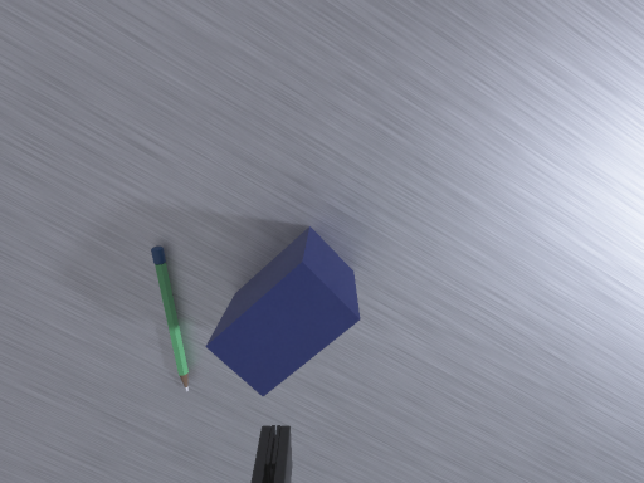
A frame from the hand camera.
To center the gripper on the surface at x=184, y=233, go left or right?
left

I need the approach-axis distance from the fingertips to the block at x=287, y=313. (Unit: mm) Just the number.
71

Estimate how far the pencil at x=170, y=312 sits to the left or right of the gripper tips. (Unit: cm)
8.5 to the left

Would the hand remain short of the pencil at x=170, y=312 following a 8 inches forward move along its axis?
No.

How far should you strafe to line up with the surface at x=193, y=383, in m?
0.079 to the left

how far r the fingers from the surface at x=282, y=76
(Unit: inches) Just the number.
7.3

